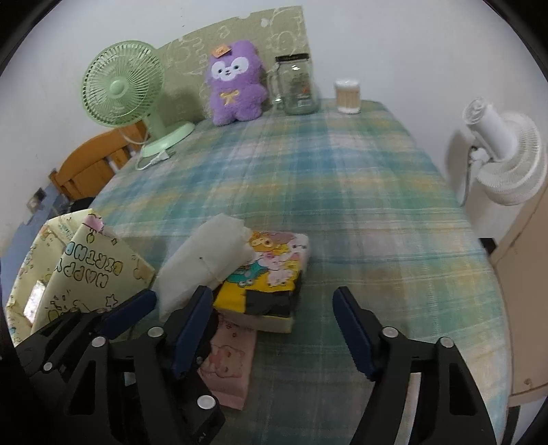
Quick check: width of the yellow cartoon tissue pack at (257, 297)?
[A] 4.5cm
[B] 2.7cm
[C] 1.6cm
[A]
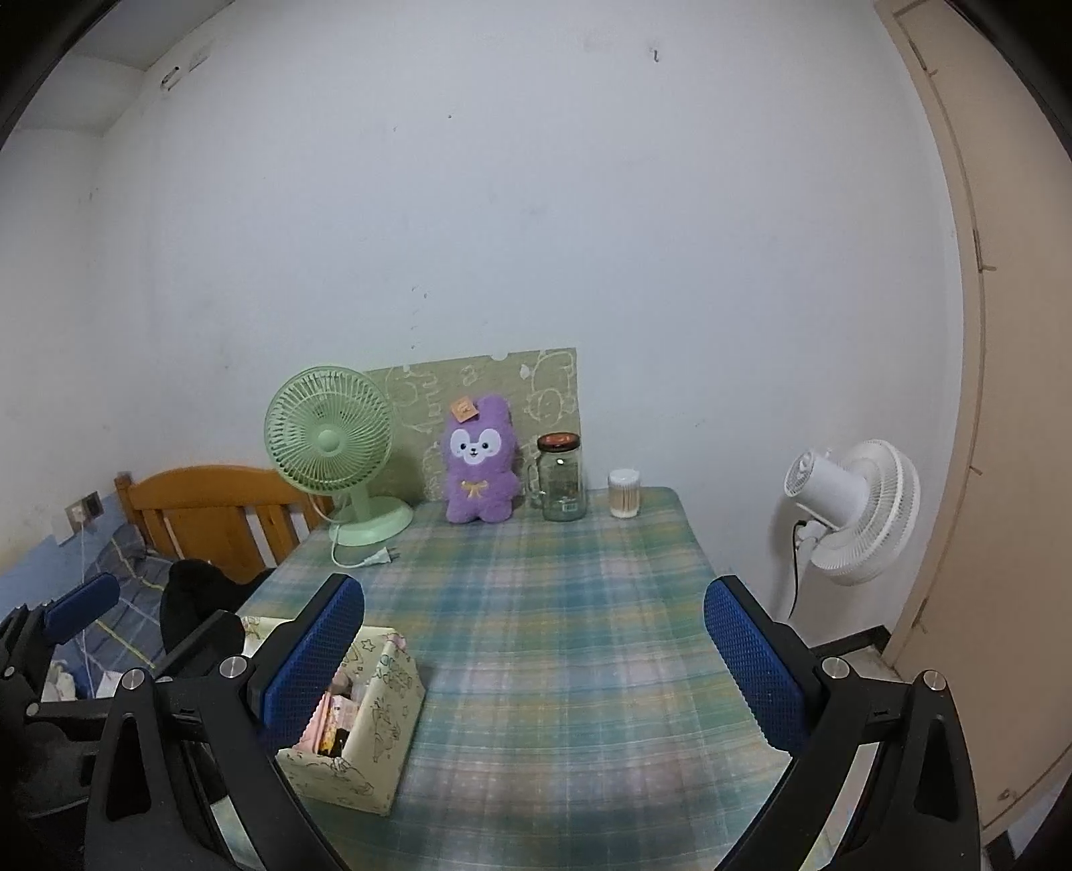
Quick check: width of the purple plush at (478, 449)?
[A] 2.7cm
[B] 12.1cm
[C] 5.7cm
[B]
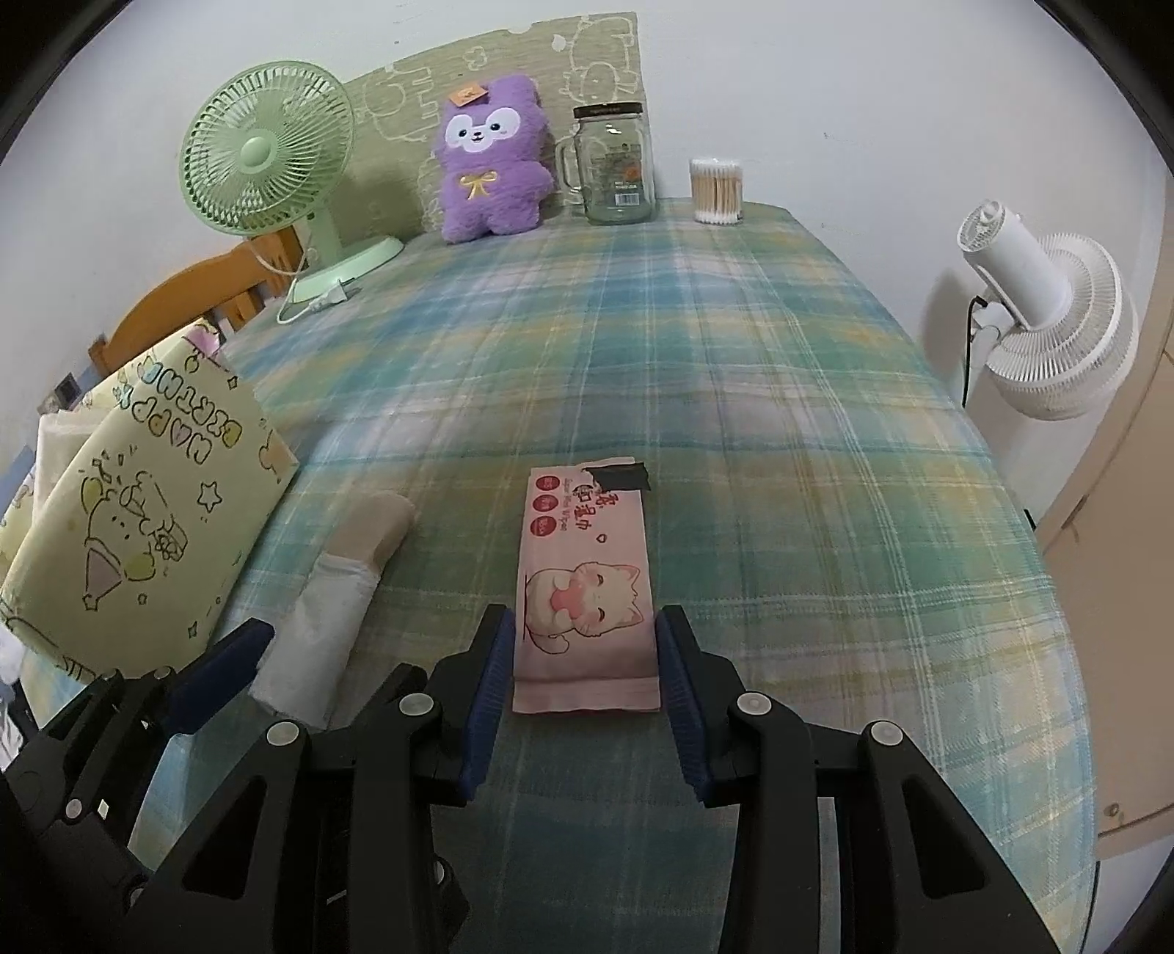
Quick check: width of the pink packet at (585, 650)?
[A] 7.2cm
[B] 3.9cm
[B]
